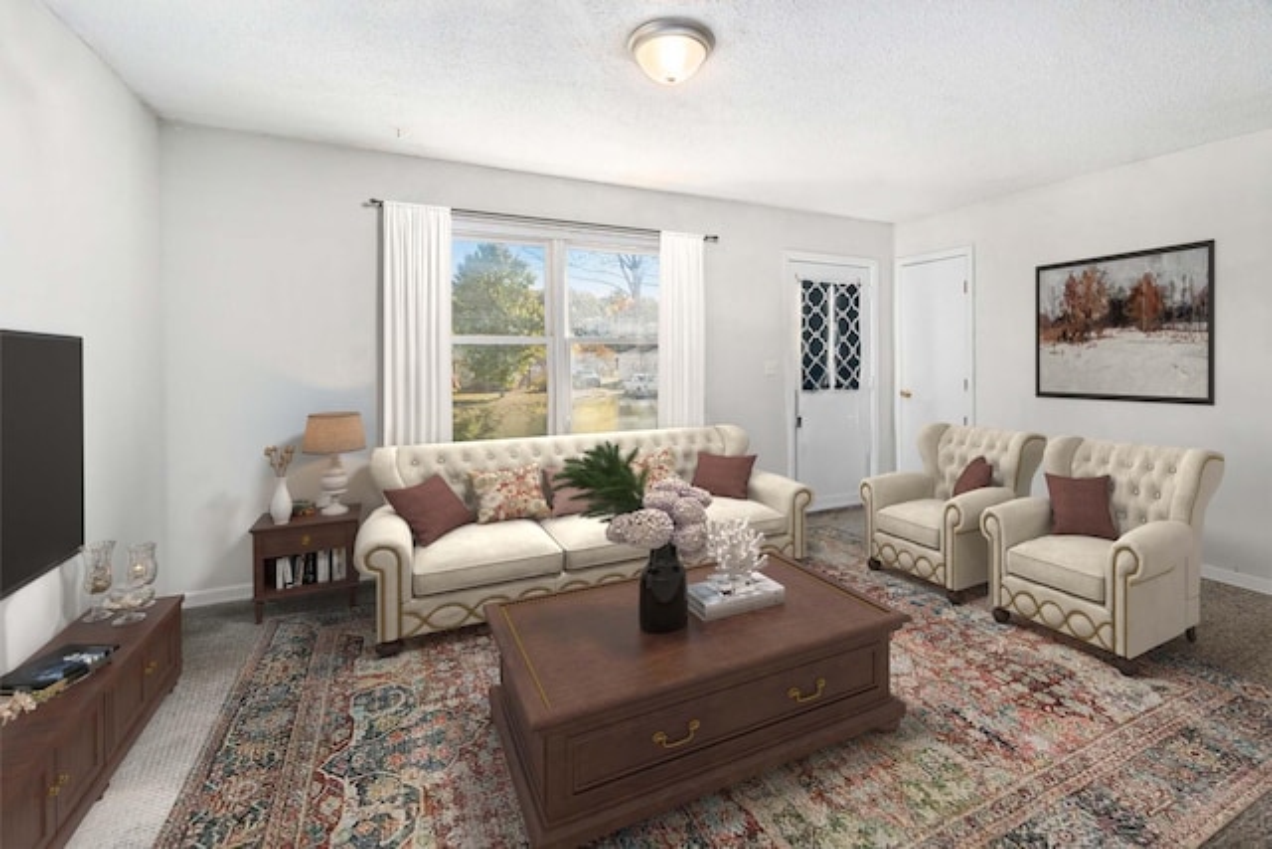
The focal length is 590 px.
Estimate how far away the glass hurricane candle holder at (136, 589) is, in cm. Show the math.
Endpoints: (133, 545), (130, 623)
True size ≈ 31.7 cm
Apparent size = √((133 - 130)² + (623 - 545)²) = 78 px
Depth = focal length · true size / apparent size = 590 · 31.7 / 78 = 239.8 cm
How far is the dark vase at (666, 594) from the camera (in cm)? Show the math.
Endpoints: (664, 544), (664, 634)
True size ≈ 32.2 cm
Apparent size = 634 - 544 = 90 px
Depth = focal length · true size / apparent size = 590 · 32.2 / 90 = 211.1 cm
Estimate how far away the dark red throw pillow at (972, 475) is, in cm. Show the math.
Endpoints: (952, 487), (993, 475)
True size ≈ 27.2 cm
Apparent size = √((993 - 952)² + (487 - 475)²) = 43 px
Depth = focal length · true size / apparent size = 590 · 27.2 / 43 = 373.2 cm
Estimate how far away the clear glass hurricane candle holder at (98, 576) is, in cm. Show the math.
Endpoints: (99, 541), (95, 621)
True size ≈ 31.7 cm
Apparent size = √((99 - 95)² + (621 - 541)²) = 80 px
Depth = focal length · true size / apparent size = 590 · 31.7 / 80 = 233.8 cm
